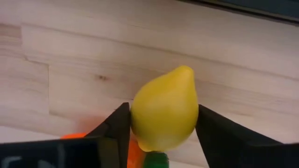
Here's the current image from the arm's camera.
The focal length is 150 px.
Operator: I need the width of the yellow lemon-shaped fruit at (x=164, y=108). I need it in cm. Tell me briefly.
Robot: Close to 4.2 cm.
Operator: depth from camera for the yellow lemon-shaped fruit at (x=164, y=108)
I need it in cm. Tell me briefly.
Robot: It's roughly 8.8 cm from the lens.
